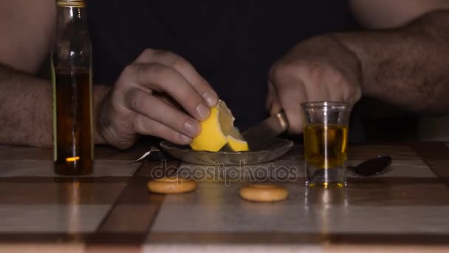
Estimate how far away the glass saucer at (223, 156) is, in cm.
147.4
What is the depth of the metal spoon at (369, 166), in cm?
143.9
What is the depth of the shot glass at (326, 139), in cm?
137.8
